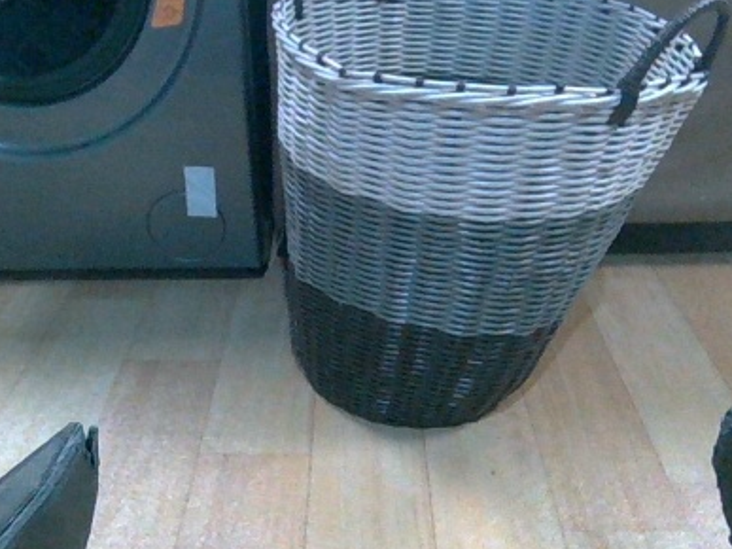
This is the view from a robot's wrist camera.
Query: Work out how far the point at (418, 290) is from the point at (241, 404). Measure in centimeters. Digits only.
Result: 29.7
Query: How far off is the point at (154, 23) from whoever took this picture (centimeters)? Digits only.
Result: 87.0
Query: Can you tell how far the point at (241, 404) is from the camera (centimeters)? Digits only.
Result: 91.5
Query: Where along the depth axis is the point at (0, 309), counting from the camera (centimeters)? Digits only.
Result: 105.7
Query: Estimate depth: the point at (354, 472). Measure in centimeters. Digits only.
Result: 82.7
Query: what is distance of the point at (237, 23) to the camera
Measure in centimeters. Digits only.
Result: 87.4
